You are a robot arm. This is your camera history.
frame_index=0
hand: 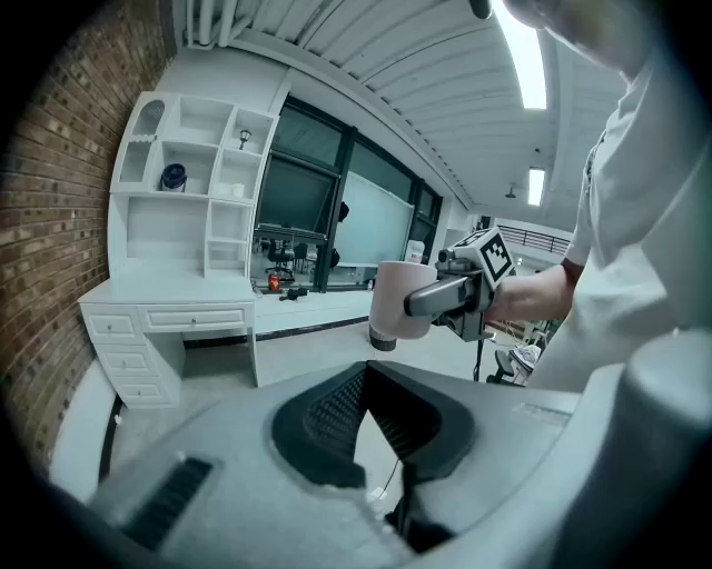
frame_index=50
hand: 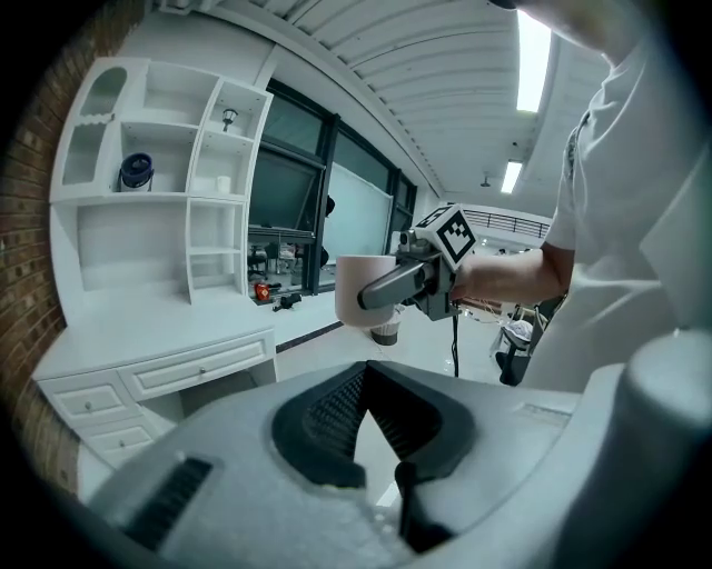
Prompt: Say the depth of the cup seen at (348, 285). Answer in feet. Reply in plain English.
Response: It's about 0.7 feet away.

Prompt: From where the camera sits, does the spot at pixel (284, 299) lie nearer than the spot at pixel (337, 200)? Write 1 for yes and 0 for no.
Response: 1

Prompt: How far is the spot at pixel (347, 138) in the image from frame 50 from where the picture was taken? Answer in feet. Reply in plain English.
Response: 6.1 feet.

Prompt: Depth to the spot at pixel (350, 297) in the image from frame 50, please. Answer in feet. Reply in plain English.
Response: About 0.7 feet from the camera.

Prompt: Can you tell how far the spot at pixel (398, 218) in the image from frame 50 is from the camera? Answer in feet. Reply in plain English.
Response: The spot at pixel (398, 218) in the image from frame 50 sits about 10.8 feet away.

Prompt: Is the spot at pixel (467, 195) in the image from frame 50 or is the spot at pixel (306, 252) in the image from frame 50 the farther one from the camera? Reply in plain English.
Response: That's the spot at pixel (467, 195) in the image from frame 50.

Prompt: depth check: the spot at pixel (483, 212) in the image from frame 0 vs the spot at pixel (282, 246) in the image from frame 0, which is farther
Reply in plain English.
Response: The spot at pixel (483, 212) in the image from frame 0 is the farther one.

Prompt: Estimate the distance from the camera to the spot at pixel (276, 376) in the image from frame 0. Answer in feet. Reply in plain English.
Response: The camera is 3.8 feet from the spot at pixel (276, 376) in the image from frame 0.

